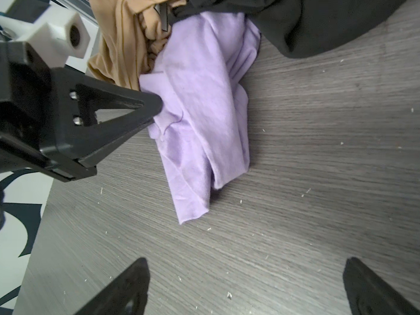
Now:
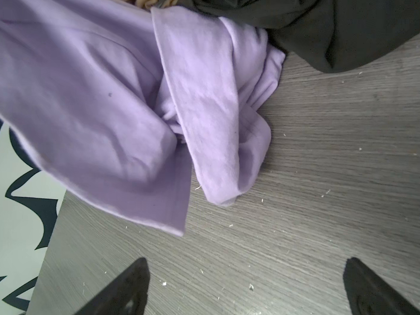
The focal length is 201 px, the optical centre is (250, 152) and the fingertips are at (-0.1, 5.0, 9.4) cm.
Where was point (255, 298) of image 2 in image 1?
[233, 307]
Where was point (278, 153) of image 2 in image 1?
[257, 150]
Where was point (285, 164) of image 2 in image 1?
[264, 161]
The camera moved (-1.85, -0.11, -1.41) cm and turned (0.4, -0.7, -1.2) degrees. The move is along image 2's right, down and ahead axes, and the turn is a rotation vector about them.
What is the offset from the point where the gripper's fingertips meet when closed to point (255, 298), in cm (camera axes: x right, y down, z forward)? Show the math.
In image 1: (233, 307)
Lens distortion: small
With the camera's turn undone = (233, 307) rotated by (-0.4, 0.7, 1.2) degrees = (232, 309)
Parallax in x = 232 − 255 = -23 px
Pixels from centre = 232 − 250 = -18 px
Depth = (focal length × move right − pixels from centre × move ahead) ÷ parallax = (201 × (-1.85) − (-18) × (-1.41)) ÷ (-23) = (-371.85 − 25.38) ÷ (-23) = -397.23 ÷ (-23) = 17.3 cm
Right of the camera ≈ 0.4 cm
Down from the camera ≈ 11.8 cm
From the fingertips = (right, down, depth) − fingertips = (0.4, 11.8, 17.3) − (-0.1, 5.0, 9.4) = (0.5, 6.8, 7.9) cm
Is that point where the fingertips would close? no
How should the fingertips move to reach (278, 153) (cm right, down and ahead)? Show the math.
In image 1: (257, 150)
Lens distortion: small
With the camera's turn undone = (257, 150) rotated by (-0.4, 0.7, 1.2) degrees = (259, 152)
Parallax in x = 259 − 278 = -19 px
Pixels from centre = 259 − 250 = 9 px
Depth = (focal length × move right − pixels from centre × move ahead) ÷ parallax = (201 × (-1.85) − 9 × (-1.41)) ÷ (-19) = (-371.85 − (-12.69)) ÷ (-19) = -359.16 ÷ (-19) = 18.9 cm
Right of the camera = (x − centre x) × depth ÷ focal length = (278 − 250) × 18.9 ÷ 201 = 2.6 cm
Down from the camera = (y − centre y) × depth ÷ focal length = (153 − 152) × 18.9 ÷ 201 = 0.1 cm
From the fingertips = (right, down, depth) − fingertips = (2.6, 0.1, 18.9) − (-0.1, 5.0, 9.4) = (2.7, -4.9, 9.5) cm
Is that point where the fingertips would close? no
